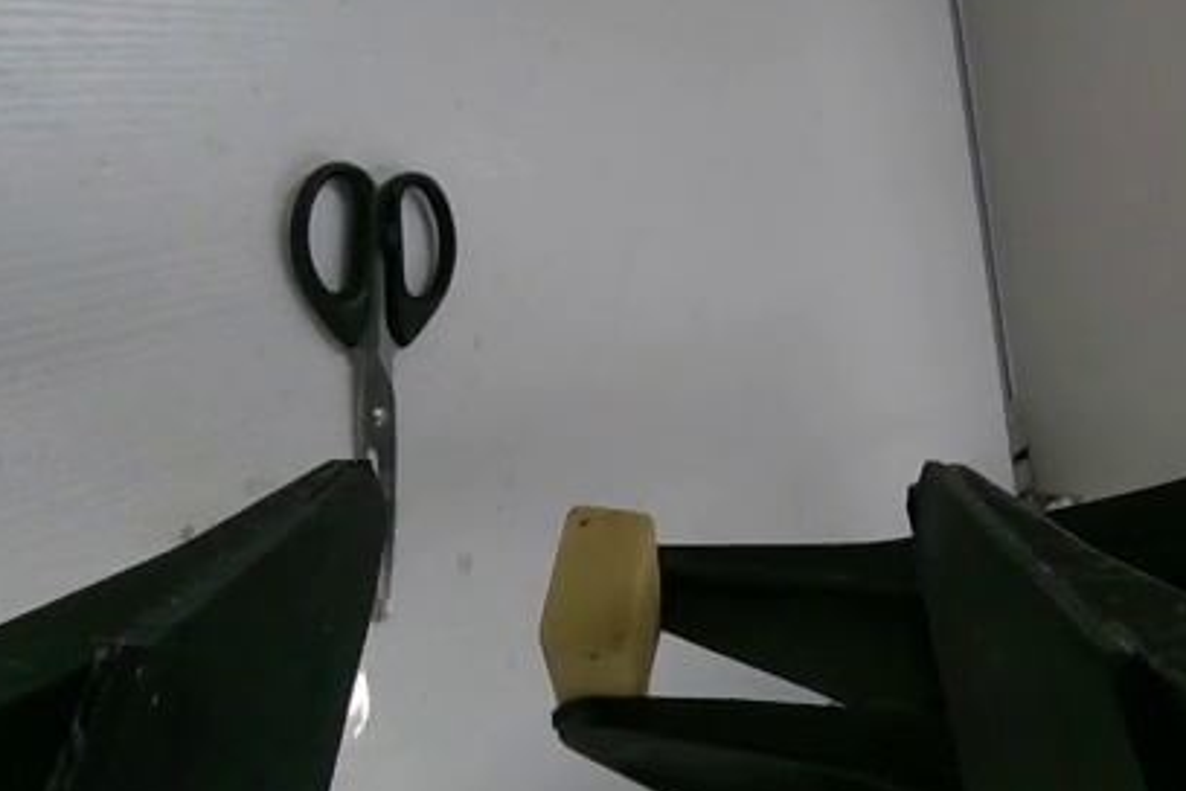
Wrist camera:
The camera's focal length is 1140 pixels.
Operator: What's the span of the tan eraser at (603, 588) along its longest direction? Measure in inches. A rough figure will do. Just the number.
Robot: 1
